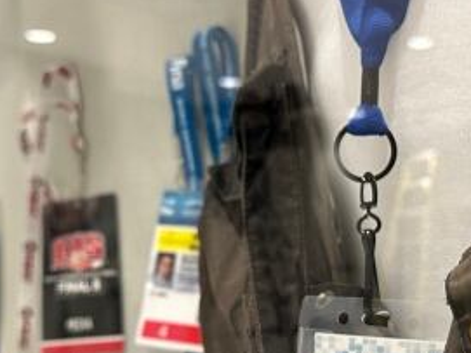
the lanyard clip at [369, 251] vs the hanging lanyard at [39, 199] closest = lanyard clip
the lanyard clip at [369, 251] actual length (centimeters) = 7.4
